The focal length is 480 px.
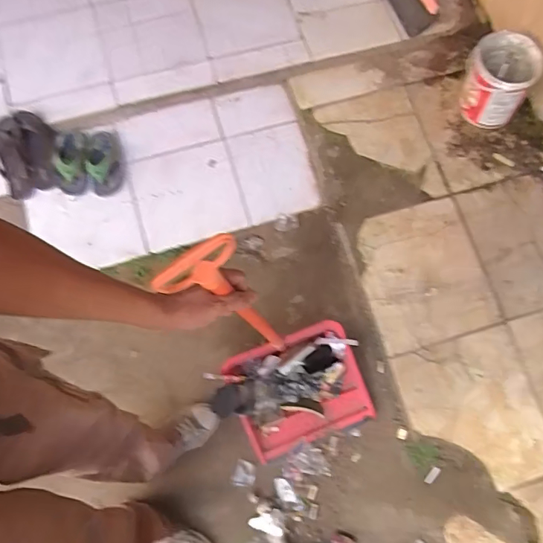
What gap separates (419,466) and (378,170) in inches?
32.42

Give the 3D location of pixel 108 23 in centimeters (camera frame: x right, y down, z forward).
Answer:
(-48.9, -75.5, 162.1)

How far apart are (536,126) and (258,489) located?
1.285m

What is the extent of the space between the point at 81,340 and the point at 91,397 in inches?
22.40

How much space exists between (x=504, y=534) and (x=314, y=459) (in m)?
0.492

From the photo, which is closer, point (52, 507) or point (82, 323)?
point (52, 507)

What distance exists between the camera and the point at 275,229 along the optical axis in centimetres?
139.1

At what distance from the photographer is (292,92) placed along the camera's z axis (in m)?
1.480

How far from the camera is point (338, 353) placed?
1159 millimetres

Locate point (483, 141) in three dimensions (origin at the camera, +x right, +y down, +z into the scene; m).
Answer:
(0.638, -0.380, 1.400)

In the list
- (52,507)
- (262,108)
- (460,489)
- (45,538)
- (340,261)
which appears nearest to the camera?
(45,538)

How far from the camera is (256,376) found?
1.154 meters

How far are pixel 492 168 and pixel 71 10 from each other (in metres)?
1.385

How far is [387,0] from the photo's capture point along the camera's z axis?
1.560 meters

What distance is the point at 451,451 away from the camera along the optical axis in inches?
44.35

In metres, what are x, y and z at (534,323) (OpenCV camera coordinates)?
(0.708, 0.142, 1.201)

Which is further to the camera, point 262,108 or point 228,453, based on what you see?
point 262,108

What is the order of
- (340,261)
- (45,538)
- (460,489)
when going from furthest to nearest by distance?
(340,261) > (460,489) > (45,538)

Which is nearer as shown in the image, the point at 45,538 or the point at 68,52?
the point at 45,538

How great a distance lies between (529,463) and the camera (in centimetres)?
109.1

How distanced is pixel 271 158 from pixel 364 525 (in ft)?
3.398

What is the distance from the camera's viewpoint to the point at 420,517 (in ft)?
3.609

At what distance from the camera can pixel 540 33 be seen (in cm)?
131.2
